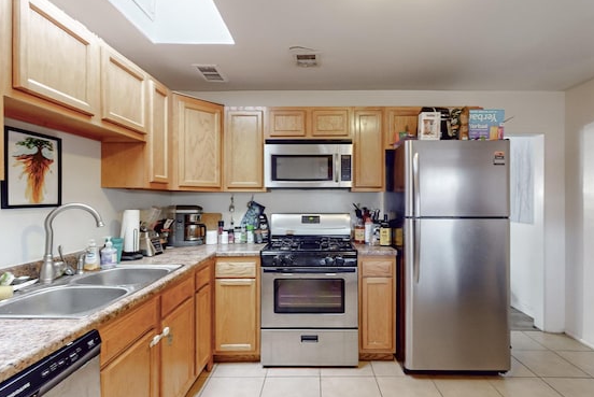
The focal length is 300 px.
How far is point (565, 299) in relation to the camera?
285 cm

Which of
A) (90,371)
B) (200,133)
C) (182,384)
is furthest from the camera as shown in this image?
(200,133)

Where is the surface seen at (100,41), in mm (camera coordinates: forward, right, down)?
(1690, -1045, -841)

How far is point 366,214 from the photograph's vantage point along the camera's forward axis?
2908 millimetres

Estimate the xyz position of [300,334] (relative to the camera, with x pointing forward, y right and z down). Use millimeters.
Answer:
(2399, 36, 1073)

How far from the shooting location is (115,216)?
2.39 metres

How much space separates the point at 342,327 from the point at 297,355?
16.5 inches

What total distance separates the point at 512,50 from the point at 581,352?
104 inches

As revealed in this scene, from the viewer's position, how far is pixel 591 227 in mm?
2567

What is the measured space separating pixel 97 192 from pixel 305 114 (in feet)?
5.77

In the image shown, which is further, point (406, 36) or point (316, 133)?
point (316, 133)

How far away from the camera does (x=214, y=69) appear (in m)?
2.59

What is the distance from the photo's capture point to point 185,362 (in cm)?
195

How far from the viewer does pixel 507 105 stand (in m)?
2.95

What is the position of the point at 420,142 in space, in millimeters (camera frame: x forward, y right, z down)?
(2204, 922, -417)

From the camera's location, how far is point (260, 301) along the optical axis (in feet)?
8.02

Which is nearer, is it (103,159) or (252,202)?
(103,159)

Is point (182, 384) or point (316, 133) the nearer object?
point (182, 384)

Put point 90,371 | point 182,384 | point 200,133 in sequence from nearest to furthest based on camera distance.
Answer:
1. point 90,371
2. point 182,384
3. point 200,133

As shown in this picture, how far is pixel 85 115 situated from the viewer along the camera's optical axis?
5.24 ft

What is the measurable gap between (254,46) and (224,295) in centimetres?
191

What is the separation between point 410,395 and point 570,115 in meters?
2.99

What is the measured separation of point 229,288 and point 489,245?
2.02 meters
